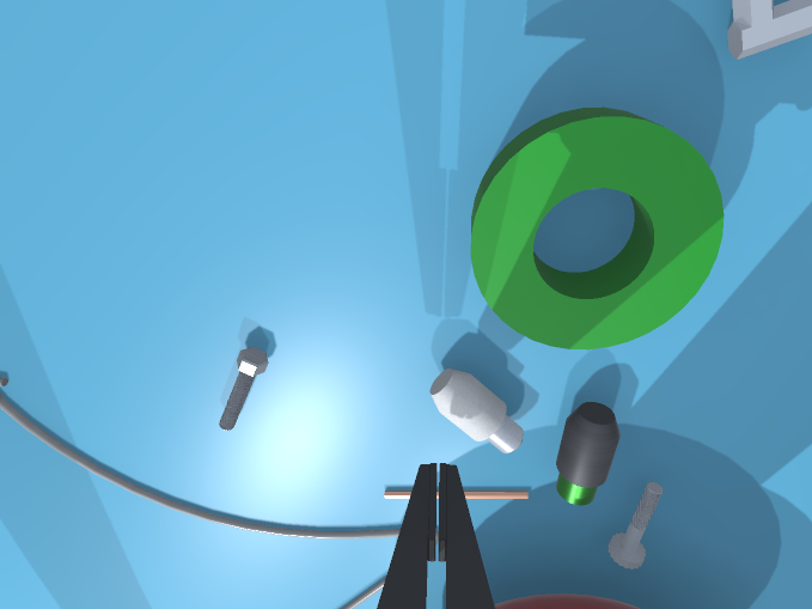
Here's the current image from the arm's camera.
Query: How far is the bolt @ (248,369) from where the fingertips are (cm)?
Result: 7.6cm
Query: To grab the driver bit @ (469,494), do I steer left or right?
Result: right
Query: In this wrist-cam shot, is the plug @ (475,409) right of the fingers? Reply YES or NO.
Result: YES
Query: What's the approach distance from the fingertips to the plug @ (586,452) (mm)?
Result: 12mm
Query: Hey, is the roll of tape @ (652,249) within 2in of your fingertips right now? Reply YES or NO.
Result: NO
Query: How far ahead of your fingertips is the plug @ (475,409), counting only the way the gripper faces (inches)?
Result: 0.6in
